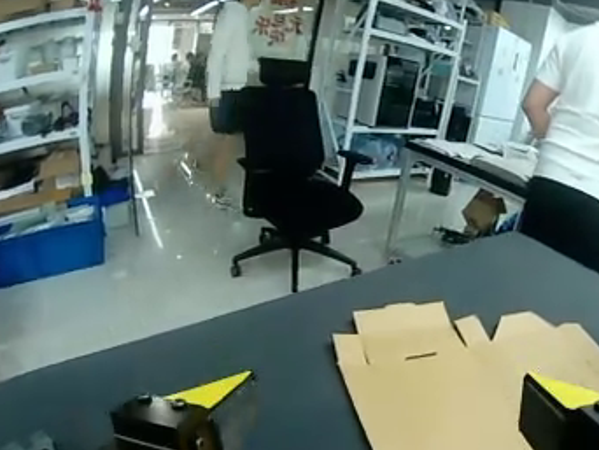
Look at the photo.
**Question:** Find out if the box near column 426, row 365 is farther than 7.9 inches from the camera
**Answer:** yes

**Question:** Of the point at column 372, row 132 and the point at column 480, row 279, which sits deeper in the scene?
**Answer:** point at column 372, row 132

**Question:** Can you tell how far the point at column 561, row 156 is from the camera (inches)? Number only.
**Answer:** 34.4

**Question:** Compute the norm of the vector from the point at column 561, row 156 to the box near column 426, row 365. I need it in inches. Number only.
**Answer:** 33.7

